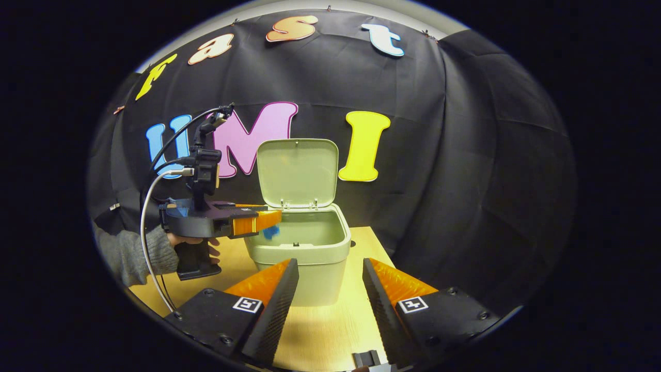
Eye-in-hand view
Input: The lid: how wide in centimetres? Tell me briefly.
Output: It's about 19.7 centimeters across.
